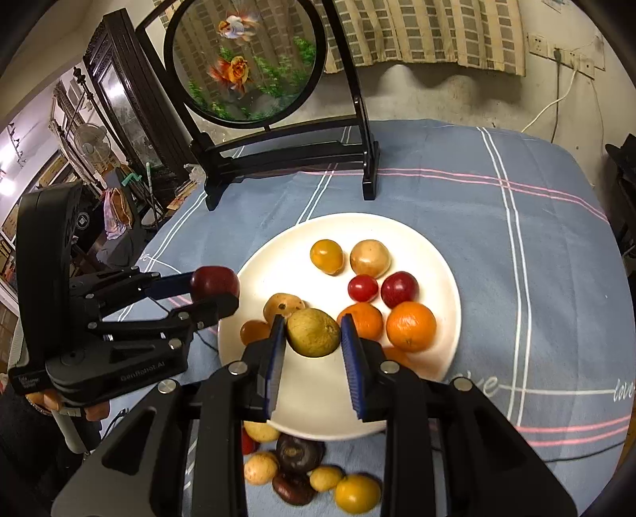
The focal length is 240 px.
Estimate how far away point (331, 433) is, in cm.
16.3
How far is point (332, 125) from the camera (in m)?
0.346
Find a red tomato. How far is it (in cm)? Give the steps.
Pixel: (363, 286)
Edges: (347, 288), (378, 288)
Size in the image = 378 - 347 = 31 px
Real size ≈ 3.1 cm
Distance from the camera = focal length × real size / size in the image = 240 × 3.1 / 31 = 24.0 cm
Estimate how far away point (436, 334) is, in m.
0.200
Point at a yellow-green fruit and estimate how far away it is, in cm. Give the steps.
Pixel: (312, 331)
Edges: (311, 308), (315, 357)
Size in the image = √((315 - 311)² + (357 - 308)²) = 49 px
Real size ≈ 2.5 cm
Distance from the camera = focal length × real size / size in the image = 240 × 2.5 / 49 = 12.2 cm
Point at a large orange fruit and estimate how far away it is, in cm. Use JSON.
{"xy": [412, 325], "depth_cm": 18.6}
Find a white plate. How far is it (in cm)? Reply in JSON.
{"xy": [314, 408], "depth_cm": 20.0}
